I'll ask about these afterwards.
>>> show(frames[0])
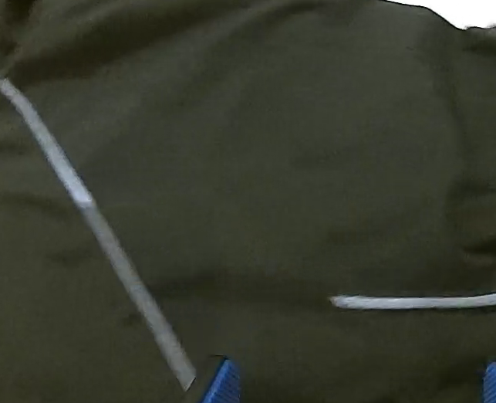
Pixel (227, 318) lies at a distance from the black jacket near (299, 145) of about 2.6 inches.
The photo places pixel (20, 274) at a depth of 7.1 inches.
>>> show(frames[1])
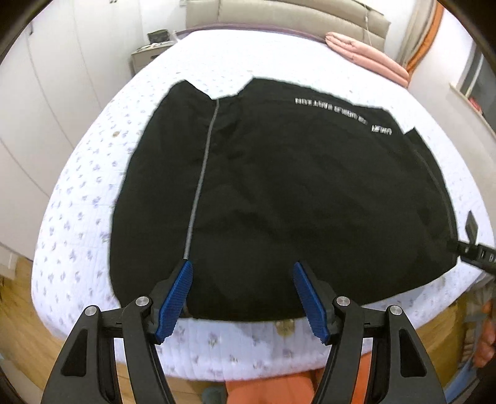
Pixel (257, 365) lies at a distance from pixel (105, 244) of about 9.4 inches.
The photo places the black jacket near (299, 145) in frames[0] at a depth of 6.7 inches.
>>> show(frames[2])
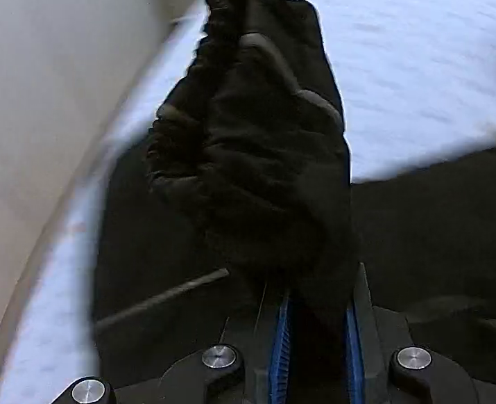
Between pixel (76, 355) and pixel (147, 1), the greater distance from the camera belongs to pixel (147, 1).
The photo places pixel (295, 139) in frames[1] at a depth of 7.6 inches.
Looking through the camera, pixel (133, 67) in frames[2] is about 56.3 inches away.
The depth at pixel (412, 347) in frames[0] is 5.4 inches.
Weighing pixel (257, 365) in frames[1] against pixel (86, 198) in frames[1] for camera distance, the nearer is pixel (257, 365) in frames[1].
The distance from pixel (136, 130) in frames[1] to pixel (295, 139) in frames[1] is 12.0 inches.
